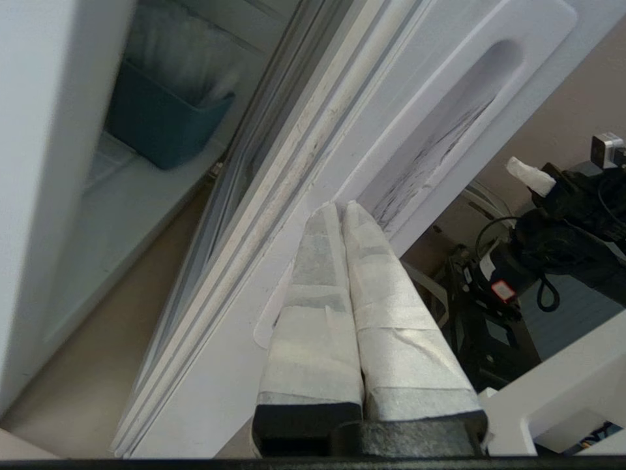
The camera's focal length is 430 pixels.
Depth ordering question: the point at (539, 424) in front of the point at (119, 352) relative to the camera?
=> No
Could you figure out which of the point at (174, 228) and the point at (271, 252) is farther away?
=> The point at (174, 228)
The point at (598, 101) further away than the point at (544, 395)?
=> Yes
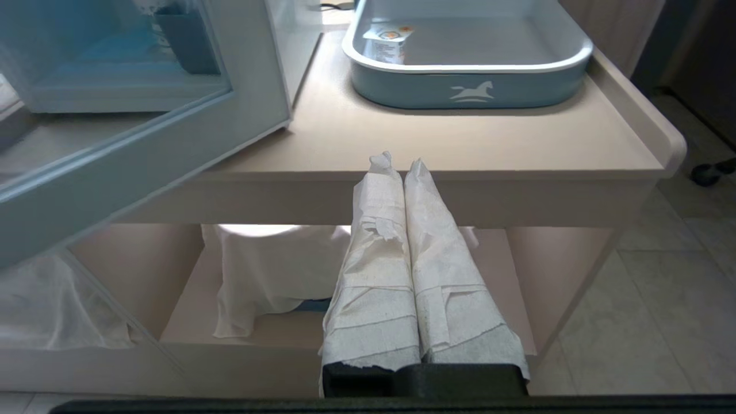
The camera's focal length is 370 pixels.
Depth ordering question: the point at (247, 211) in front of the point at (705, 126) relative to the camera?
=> Yes
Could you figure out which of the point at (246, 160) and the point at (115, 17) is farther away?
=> The point at (115, 17)
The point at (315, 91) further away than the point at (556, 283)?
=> No
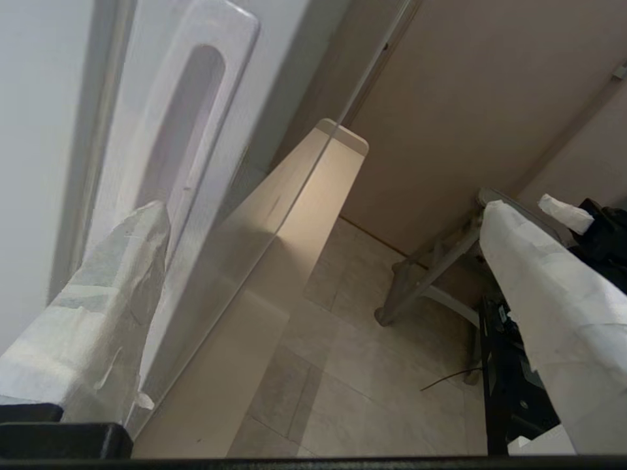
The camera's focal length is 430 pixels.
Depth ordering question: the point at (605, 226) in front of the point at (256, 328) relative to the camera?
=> No
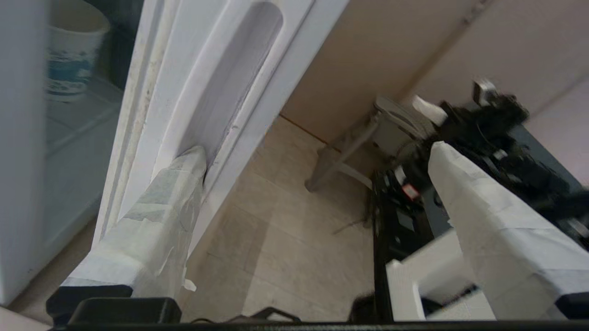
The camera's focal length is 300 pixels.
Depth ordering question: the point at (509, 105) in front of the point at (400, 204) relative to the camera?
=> Yes
